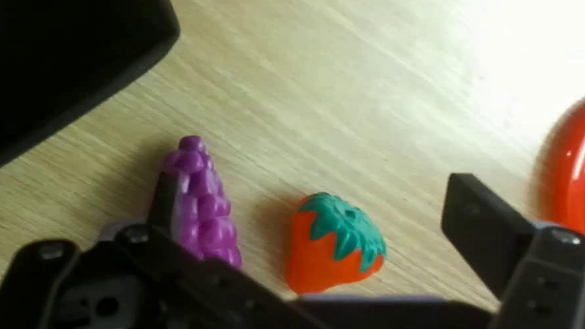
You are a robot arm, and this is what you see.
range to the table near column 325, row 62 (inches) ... 10
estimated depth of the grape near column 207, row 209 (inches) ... 8
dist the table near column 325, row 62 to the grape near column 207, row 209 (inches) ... 4
